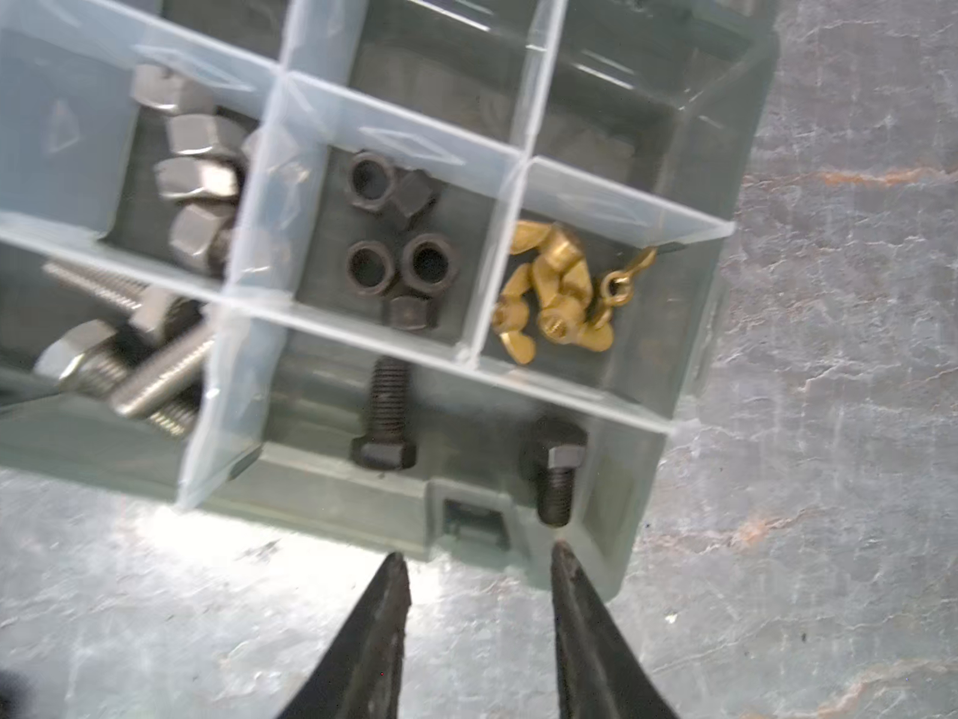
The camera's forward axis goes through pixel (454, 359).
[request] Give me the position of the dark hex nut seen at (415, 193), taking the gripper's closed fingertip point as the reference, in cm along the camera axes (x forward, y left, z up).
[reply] [5.6, 2.5, 10.5]
